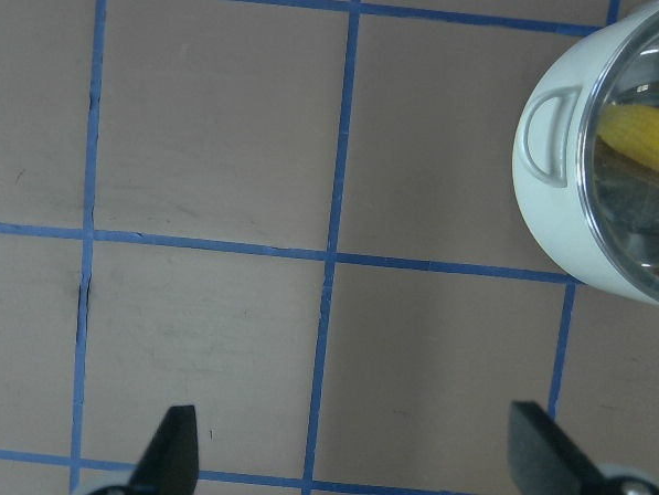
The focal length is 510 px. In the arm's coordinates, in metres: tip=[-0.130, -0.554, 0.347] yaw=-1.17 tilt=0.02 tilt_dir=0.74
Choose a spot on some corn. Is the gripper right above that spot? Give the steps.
Corn: at (628, 127)
Going straight down, the gripper lands at: (324, 261)
Error right in the picture ~ 0.240 m
Error up in the picture ~ 0.117 m
Picture right, in the arm's axes = (cos(yaw), sin(yaw)) = (cos(-1.17), sin(-1.17)) = (0.390, -0.921)
Picture up, in the arm's axes = (-sin(yaw), cos(yaw)) = (0.921, 0.390)
Move = error right * picture right + error up * picture up = 0.240 * (0.390, -0.921) + 0.117 * (0.921, 0.390) = (0.201, -0.175) m
New position = tip + move = (-0.130, -0.554) + (0.201, -0.175) = (0.071, -0.729) m
Length of the move = sqrt(0.201**2 + (-0.175)**2) = 0.267 m
Lined up (within 0.02 m)? 0.267 >= 0.02, so no
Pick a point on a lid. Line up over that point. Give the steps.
Lid: at (618, 157)
Going straight down, the gripper lands at: (324, 261)
Error right in the picture ~ 0.258 m
Error up in the picture ~ 0.096 m
Picture right, in the arm's axes = (cos(yaw), sin(yaw)) = (cos(-1.17), sin(-1.17)) = (0.390, -0.921)
Picture up, in the arm's axes = (-sin(yaw), cos(yaw)) = (0.921, 0.390)
Move = error right * picture right + error up * picture up = 0.258 * (0.390, -0.921) + 0.096 * (0.921, 0.390) = (0.189, -0.200) m
New position = tip + move = (-0.130, -0.554) + (0.189, -0.200) = (0.059, -0.754) m
Length of the move = sqrt(0.189**2 + (-0.200)**2) = 0.275 m
Lined up before the move (within 0.02 m)? 0.275 >= 0.02, so no
